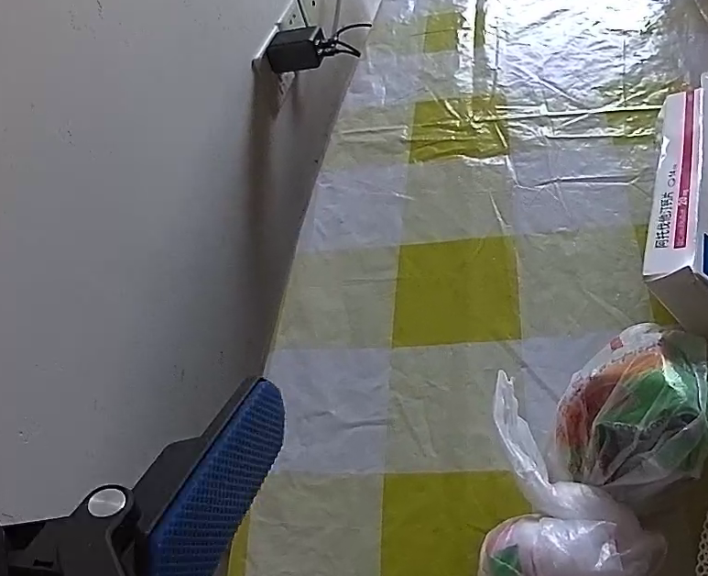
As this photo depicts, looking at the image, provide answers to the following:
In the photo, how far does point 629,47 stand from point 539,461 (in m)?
0.28

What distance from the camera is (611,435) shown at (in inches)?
5.96

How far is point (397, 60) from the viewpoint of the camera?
37.2cm

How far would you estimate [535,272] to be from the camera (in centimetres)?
24.6

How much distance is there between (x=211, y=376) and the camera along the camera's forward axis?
1.863 feet

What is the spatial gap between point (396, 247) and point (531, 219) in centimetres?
6.8

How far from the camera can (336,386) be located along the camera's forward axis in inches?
9.67

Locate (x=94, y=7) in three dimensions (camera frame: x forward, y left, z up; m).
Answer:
(0.392, 0.229, 0.215)

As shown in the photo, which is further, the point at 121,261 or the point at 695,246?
the point at 121,261

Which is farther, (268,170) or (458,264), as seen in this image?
(268,170)

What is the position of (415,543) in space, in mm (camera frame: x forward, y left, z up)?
(198, -18, -96)

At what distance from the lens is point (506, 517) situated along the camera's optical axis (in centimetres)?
19.2

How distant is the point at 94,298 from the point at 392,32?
31.1 centimetres

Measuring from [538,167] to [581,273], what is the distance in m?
0.07

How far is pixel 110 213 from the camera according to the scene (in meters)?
0.44

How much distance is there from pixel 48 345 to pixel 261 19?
481mm

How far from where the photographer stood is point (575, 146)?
0.923 feet

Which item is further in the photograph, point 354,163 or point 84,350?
point 84,350

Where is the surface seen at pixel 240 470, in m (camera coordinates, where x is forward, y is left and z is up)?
(0.103, 0.023, -0.034)

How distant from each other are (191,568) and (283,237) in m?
0.66

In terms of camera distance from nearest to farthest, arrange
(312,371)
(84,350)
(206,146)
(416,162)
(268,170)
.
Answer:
(312,371) < (416,162) < (84,350) < (206,146) < (268,170)

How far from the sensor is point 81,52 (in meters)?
0.39

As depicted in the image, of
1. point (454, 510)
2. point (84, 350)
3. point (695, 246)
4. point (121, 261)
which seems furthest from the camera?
point (121, 261)
